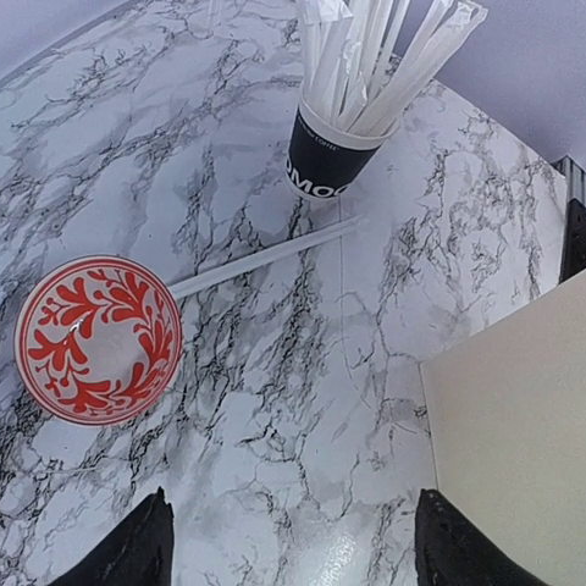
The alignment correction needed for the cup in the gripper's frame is 0.029 m right and 0.058 m up.
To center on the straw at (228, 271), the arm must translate left.
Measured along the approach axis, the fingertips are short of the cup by 0.285 m.
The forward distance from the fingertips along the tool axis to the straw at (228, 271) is 0.260 m.
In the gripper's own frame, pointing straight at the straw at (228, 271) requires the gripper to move down.
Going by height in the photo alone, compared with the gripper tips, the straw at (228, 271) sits higher.
